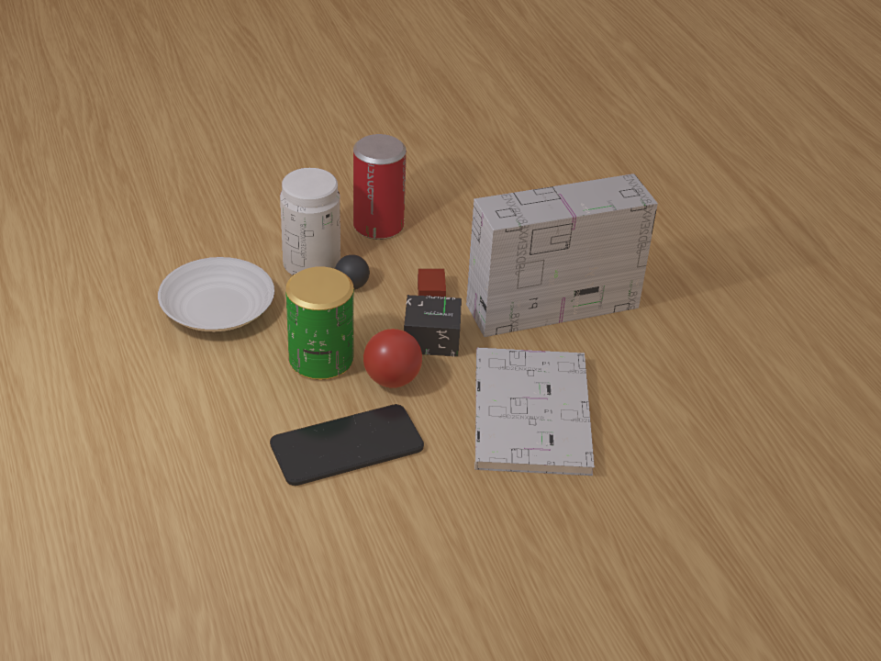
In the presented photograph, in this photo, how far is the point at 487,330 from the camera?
1.54 meters

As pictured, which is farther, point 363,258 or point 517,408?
point 363,258

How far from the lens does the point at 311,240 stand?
157.1cm

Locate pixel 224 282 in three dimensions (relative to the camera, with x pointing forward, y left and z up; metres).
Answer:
(1.595, 0.263, 0.059)

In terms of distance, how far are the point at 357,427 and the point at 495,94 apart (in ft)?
2.46

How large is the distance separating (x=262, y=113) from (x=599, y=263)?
63.0 cm

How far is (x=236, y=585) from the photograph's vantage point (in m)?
1.25

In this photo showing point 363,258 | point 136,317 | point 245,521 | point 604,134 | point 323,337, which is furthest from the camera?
point 604,134

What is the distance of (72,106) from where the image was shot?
1902mm

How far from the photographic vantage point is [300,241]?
157.4cm

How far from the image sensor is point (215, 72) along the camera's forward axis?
78.50 inches

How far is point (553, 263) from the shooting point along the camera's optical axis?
150.8 cm

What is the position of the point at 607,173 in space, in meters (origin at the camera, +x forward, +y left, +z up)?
(1.827, -0.233, 0.218)

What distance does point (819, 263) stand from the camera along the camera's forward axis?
1690 millimetres

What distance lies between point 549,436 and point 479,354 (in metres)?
0.15

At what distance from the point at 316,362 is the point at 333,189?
22.3cm

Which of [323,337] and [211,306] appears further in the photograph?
[211,306]
